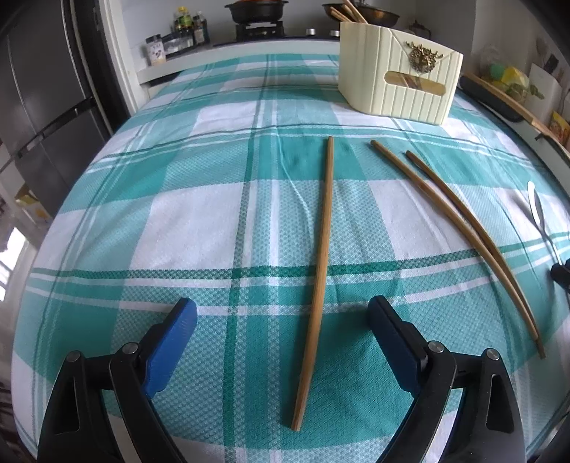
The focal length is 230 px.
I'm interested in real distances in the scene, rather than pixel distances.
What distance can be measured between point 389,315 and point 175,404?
0.113 meters

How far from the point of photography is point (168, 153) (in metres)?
0.216

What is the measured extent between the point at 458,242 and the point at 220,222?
17.5cm

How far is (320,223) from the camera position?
0.148 m

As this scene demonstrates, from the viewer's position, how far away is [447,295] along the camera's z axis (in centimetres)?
11.1

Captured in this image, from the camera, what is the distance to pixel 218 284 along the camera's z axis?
0.124 meters

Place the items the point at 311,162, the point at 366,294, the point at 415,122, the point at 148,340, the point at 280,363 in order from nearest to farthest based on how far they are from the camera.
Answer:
the point at 148,340 → the point at 280,363 → the point at 366,294 → the point at 311,162 → the point at 415,122

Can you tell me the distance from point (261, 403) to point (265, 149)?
19.9 centimetres

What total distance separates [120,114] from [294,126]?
0.693 meters

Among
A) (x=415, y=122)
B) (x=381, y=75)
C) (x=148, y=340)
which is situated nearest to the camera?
(x=148, y=340)

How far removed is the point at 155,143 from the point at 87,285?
0.615 ft

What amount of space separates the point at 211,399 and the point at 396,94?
1.138ft

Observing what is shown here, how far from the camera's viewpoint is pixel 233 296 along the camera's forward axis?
119 mm

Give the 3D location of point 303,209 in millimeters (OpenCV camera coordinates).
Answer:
(13, -15, 156)

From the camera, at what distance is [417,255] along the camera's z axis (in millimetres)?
130

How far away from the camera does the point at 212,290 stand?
0.122m

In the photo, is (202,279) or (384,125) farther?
(384,125)

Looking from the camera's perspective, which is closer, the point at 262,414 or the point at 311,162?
the point at 262,414

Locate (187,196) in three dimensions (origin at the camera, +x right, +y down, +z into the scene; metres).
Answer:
(-0.078, -0.029, 0.170)

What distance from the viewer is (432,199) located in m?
0.157

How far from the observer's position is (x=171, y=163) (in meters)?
0.201

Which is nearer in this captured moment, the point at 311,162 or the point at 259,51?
the point at 311,162

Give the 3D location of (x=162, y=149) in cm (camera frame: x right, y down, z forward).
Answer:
(-14.0, -9.5, 22.3)
